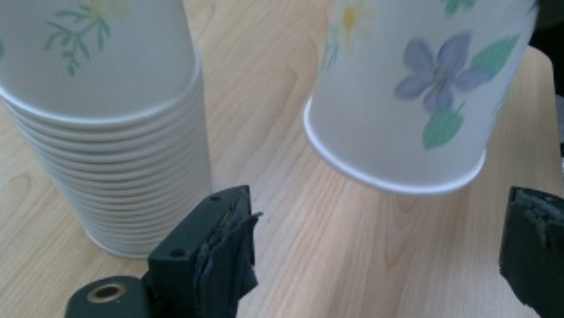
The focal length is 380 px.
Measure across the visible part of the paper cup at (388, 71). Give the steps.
Real span ≈ 5.7 cm
Edge pixels: (325, 53), (501, 105)
Apparent span = √((501 - 325)² + (105 - 53)²) = 184 px
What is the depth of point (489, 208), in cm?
28.3
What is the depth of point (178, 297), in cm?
6.2
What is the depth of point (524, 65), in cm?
41.9
